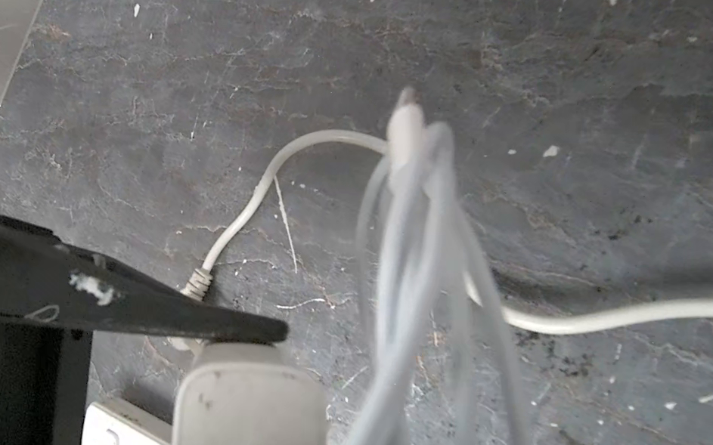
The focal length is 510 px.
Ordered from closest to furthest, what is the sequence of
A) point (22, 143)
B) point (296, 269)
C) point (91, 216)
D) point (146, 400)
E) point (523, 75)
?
1. point (523, 75)
2. point (296, 269)
3. point (146, 400)
4. point (91, 216)
5. point (22, 143)

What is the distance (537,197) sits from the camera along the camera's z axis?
273 millimetres

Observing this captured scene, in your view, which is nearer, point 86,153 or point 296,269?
point 296,269

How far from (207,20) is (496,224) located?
0.812 ft

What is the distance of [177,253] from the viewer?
1.150 feet

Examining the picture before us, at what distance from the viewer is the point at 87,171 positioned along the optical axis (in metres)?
0.402

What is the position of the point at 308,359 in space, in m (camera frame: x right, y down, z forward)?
(-0.030, 0.077, 0.302)

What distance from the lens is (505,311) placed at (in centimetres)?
26.7

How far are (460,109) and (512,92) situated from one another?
0.025 meters

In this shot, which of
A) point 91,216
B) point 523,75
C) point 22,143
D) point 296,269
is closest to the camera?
point 523,75

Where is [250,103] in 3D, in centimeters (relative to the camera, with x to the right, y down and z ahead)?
(-7.5, -7.7, 34.6)

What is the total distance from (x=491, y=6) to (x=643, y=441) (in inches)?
7.99

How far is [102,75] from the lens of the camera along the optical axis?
412 millimetres

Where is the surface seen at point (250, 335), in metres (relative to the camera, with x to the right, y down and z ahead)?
(-0.026, 0.026, 0.122)

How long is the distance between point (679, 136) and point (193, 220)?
0.265 m

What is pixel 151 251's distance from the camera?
1.182ft

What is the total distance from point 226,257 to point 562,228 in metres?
0.192

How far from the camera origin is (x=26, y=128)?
0.447 meters

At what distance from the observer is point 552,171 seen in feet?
0.896

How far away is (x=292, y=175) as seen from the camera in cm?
32.5

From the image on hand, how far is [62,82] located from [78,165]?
8.7cm

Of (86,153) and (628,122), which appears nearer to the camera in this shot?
(628,122)
